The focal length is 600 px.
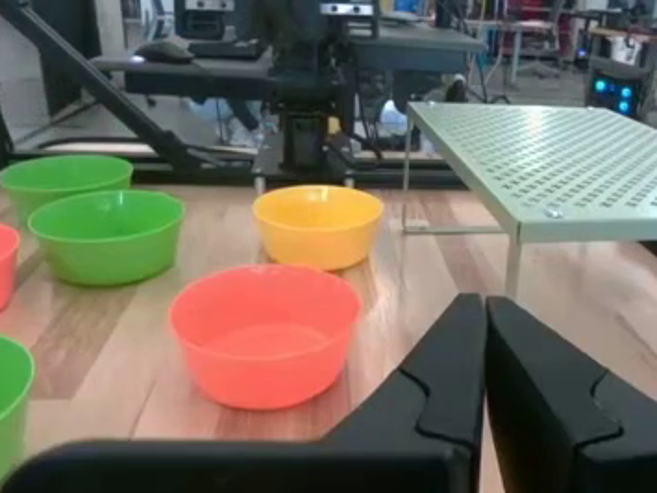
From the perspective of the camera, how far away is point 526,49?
163.15 inches

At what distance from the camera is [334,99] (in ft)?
2.371

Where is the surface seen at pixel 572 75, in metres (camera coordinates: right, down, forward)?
(1.779, -1.249, 4.112)

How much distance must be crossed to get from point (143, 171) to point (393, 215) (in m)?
0.321

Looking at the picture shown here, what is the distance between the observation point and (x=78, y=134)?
95.9 cm

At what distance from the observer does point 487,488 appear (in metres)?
0.314

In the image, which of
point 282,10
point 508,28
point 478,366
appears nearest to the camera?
point 478,366

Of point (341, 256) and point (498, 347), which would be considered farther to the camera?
point (341, 256)

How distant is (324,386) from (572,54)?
432.8 cm

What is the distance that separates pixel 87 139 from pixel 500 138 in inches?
26.36

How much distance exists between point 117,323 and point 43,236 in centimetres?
9.8

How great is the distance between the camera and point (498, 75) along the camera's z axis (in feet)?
13.269

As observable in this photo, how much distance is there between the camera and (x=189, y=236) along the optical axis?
24.47 inches

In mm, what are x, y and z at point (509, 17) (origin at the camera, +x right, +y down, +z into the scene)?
(1287, -1627, 4055)

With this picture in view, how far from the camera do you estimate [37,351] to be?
44.0cm

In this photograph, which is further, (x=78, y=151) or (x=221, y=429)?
(x=78, y=151)

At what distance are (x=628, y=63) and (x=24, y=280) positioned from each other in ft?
14.026

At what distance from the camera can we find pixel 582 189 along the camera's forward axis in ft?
1.117

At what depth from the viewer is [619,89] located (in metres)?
3.547

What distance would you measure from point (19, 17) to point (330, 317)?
21.85 inches

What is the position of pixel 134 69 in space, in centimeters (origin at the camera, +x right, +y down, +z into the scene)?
(-39.6, -36.9, 131.0)

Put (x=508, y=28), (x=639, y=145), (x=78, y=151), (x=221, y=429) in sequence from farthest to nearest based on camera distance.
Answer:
(x=508, y=28) > (x=78, y=151) > (x=639, y=145) > (x=221, y=429)

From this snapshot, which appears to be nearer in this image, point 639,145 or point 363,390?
point 363,390
